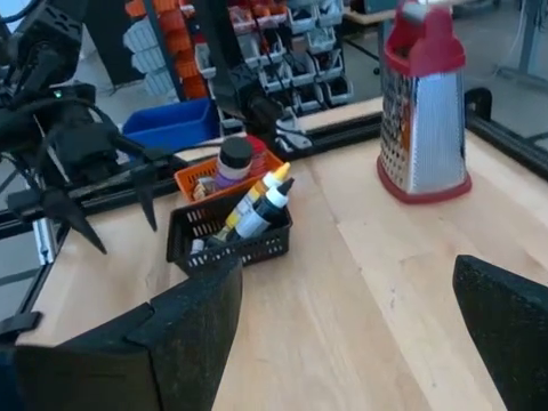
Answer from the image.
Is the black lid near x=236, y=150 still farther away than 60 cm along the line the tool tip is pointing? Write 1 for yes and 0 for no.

0

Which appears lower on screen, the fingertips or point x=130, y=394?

point x=130, y=394

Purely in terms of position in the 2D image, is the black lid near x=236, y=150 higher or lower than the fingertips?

higher

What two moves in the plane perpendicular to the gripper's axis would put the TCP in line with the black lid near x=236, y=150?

left by 11.6 cm, down by 5.2 cm

